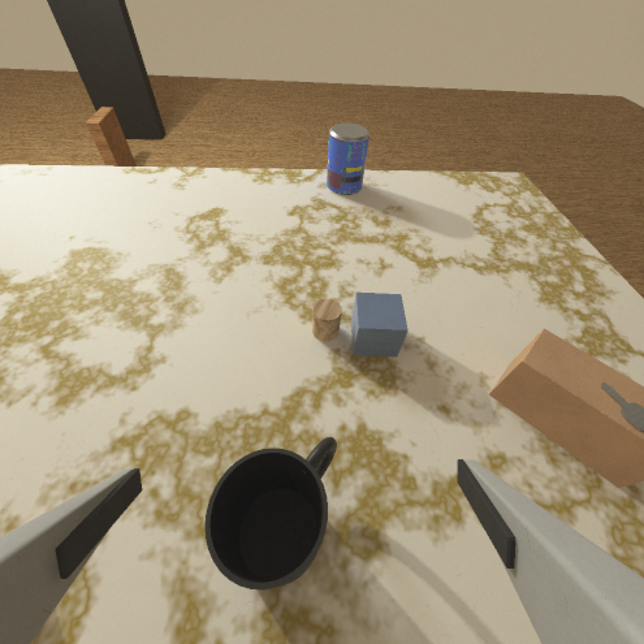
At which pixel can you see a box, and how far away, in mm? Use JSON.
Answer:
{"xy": [591, 414], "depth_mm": 298}

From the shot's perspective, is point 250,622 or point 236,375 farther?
point 236,375

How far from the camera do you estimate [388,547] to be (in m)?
0.287

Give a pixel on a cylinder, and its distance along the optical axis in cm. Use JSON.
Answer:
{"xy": [325, 319], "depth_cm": 38.5}

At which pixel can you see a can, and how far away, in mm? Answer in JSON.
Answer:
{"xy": [346, 158], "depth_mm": 578}

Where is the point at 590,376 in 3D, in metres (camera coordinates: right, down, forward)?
(0.264, 0.053, 0.312)

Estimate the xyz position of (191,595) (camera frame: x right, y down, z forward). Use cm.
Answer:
(-10.3, 21.6, 26.4)

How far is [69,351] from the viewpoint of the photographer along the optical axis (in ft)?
1.295

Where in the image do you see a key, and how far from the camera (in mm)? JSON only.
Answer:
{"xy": [632, 411], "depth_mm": 287}

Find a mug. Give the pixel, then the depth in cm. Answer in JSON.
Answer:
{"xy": [269, 515], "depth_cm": 29.5}

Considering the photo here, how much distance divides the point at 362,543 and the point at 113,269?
47.9 centimetres

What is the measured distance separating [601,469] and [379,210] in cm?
49.9

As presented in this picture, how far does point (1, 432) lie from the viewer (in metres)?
0.335

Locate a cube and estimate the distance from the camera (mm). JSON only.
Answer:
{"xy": [377, 324], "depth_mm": 367}

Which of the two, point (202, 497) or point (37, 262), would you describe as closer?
point (202, 497)

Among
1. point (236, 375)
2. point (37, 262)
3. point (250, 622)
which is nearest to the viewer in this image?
point (250, 622)

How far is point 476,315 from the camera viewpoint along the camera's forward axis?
0.458m

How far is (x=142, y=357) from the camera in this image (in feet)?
1.293

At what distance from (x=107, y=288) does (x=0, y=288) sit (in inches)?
5.44

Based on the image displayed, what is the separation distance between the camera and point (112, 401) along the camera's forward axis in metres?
0.359

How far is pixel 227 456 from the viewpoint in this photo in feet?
1.079

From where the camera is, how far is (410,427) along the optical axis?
354mm

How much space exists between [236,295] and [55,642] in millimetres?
353
